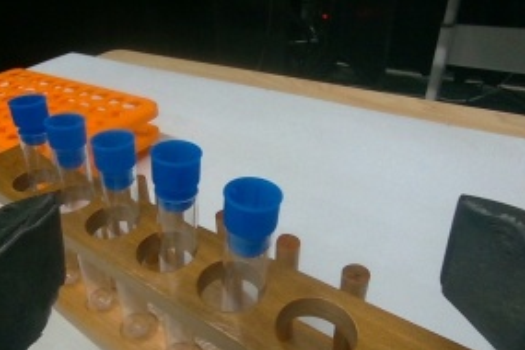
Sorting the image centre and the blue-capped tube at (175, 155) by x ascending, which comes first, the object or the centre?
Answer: The object
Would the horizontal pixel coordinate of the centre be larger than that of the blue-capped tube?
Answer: Yes
